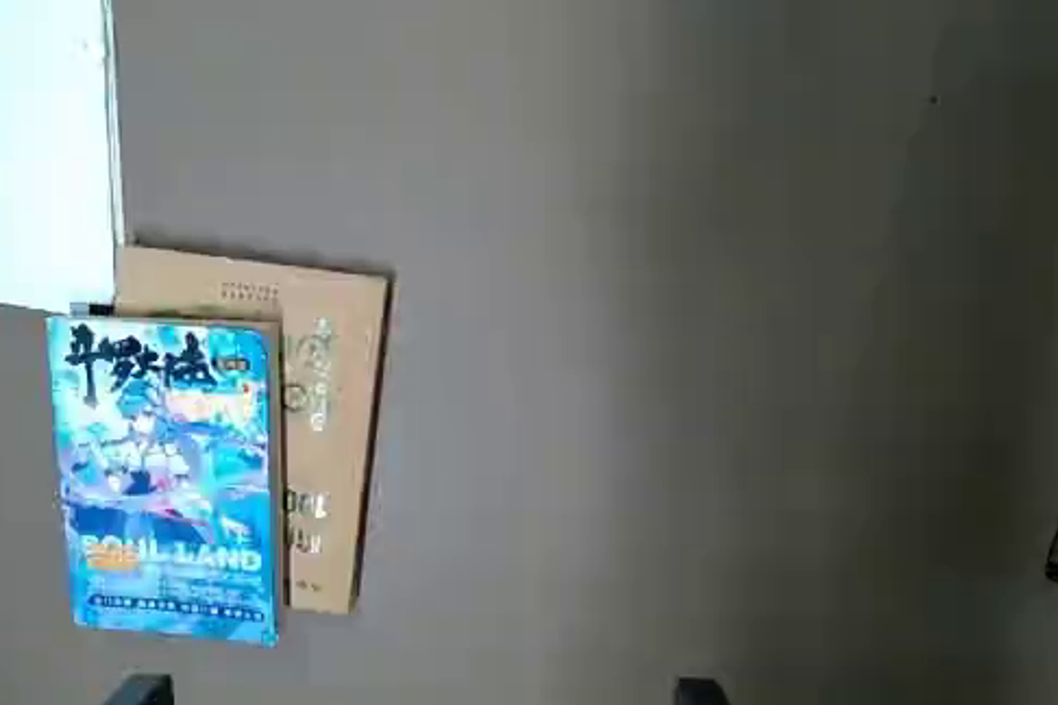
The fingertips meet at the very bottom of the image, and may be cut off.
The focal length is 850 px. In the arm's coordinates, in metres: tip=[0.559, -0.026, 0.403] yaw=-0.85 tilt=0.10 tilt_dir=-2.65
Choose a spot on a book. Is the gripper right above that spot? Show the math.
Book: at (168, 473)
Where the gripper would land: (485, 357)
Error right in the image ~ -0.202 m
Error up in the image ~ -0.068 m
Image right, in the arm's axes = (cos(yaw), sin(yaw)) = (cos(-0.85), sin(-0.85)) = (0.660, -0.751)
Image up, in the arm's axes = (-sin(yaw), cos(yaw)) = (0.751, 0.660)
Move = error right * image right + error up * image up = -0.202 * (0.660, -0.751) + (-0.068) * (0.751, 0.660) = (-0.184, 0.107) m
Goal = tip + move = (0.559, -0.026) + (-0.184, 0.107) = (0.375, 0.081) m
Distance to move = sqrt((-0.184)**2 + 0.107**2) = 0.213 m
Lined up (within 0.02 m)? 0.213 >= 0.02, so no
